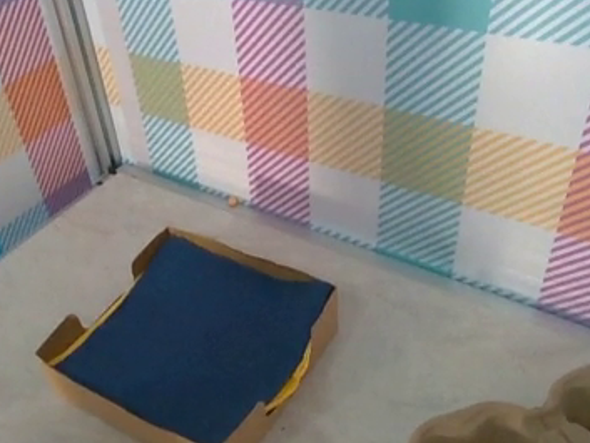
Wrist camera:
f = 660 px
Q: What's the distance to pixel (401, 376) from the camera position (cm)?
A: 61.4 centimetres
Q: Out of pixel (87, 154) and pixel (507, 189), which one is the farther away?
A: pixel (87, 154)
Q: Tell me how far into the scene pixel (124, 365) sits, measured from the camera. Answer in cm.
A: 58.9 centimetres
Q: Give the depth of pixel (183, 156) relative to the camera. Answer in cm.
A: 87.6 centimetres
Q: What is the depth value of pixel (360, 238) (cm)?
A: 78.2 centimetres
Q: Is pixel (14, 62) nearer than 50 centimetres to the camera or not?
A: no
Q: Estimate the distance that separates pixel (124, 365) and pixel (360, 238). Answer in cm.
A: 32.2 centimetres
